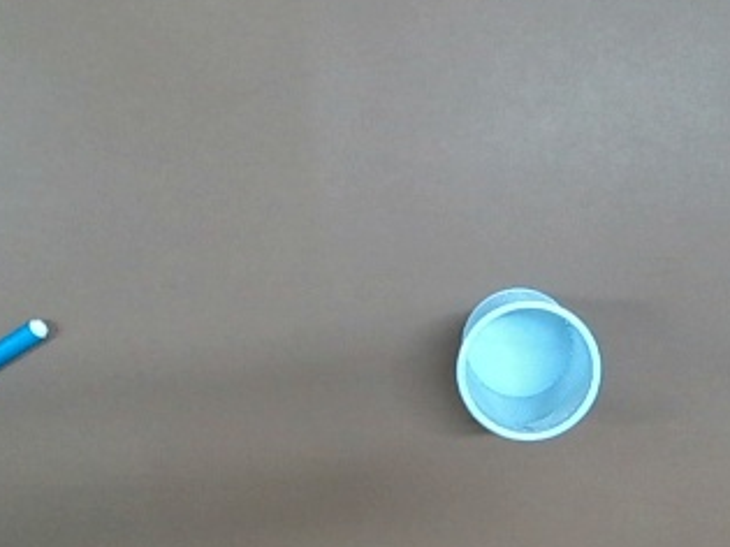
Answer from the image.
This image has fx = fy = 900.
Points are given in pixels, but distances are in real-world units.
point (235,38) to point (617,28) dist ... 27 cm
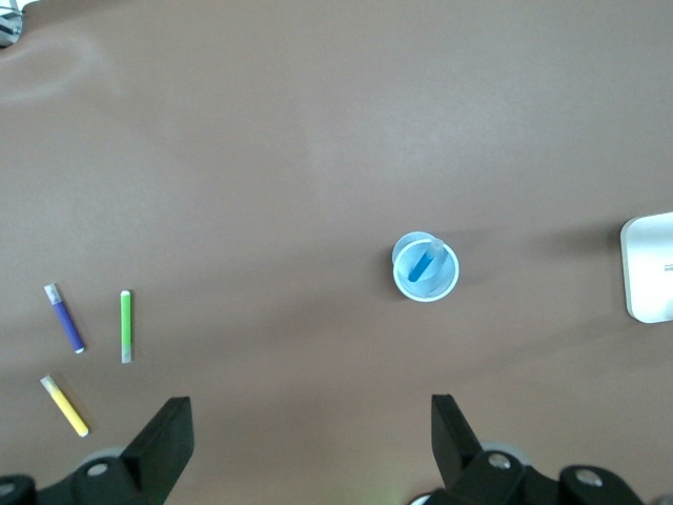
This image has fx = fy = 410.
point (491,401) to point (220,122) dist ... 65 cm
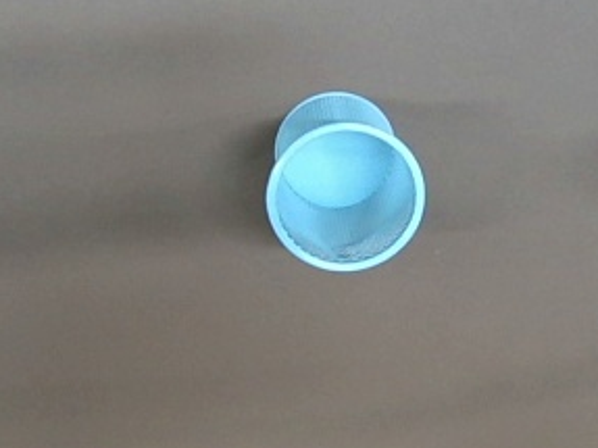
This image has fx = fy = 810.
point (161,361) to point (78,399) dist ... 7 cm
